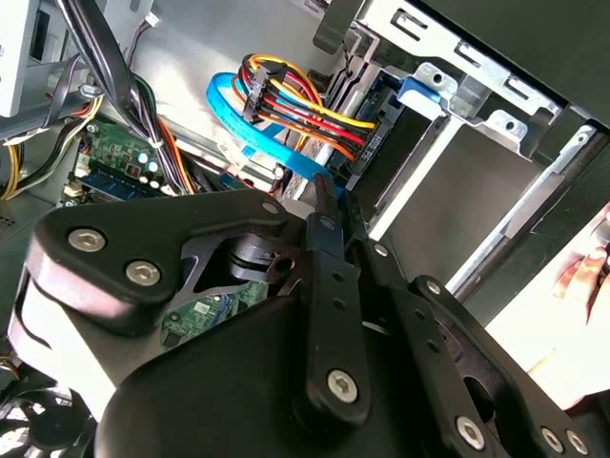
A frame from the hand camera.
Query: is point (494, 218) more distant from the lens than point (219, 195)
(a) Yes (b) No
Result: a
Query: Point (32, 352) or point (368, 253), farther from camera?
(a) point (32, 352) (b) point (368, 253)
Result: b
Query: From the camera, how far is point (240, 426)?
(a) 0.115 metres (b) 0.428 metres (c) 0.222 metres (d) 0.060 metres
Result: d
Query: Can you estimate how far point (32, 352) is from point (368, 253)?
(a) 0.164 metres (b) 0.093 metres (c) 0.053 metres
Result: b
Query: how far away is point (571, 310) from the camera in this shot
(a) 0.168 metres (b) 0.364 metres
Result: b
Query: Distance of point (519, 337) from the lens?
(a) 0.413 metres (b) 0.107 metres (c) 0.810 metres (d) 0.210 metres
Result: a
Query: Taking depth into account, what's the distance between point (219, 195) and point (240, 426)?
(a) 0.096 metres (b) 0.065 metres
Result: b
